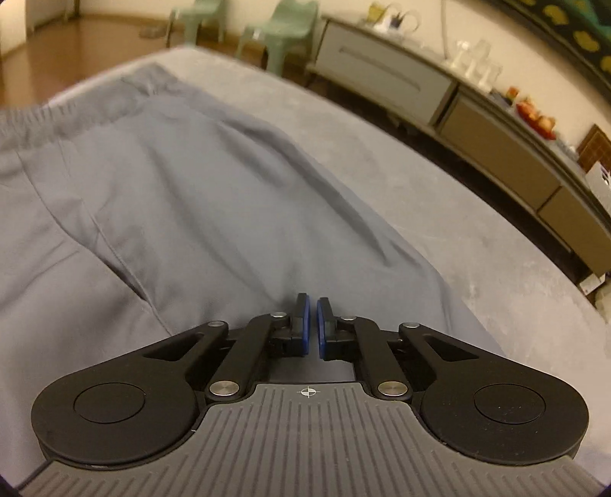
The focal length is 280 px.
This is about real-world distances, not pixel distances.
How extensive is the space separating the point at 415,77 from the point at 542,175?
0.697 m

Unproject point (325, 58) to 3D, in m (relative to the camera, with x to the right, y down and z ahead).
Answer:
(0.065, -0.919, 1.157)

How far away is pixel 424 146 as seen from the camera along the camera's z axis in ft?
4.171

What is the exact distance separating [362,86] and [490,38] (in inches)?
29.01

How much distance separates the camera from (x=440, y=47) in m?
1.066

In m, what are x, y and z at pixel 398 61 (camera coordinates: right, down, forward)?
(0.373, -0.809, 1.000)

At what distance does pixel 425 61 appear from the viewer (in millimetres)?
964

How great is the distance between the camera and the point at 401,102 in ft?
3.646

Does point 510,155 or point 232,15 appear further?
point 232,15

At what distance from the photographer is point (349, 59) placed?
110.4 centimetres

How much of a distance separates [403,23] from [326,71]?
511 millimetres

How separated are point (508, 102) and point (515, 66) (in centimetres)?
22.3

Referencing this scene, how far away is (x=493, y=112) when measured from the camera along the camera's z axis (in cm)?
90.8

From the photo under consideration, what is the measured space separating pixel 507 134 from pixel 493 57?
47.1 cm

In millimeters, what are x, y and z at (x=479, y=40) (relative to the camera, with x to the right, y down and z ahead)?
(822, -1026, 934)

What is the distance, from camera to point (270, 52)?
121.9cm

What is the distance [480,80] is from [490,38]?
309mm

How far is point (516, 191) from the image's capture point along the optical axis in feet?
3.357

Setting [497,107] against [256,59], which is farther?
[256,59]

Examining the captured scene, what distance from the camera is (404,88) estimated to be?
41.95 inches

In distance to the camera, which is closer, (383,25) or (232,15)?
(383,25)
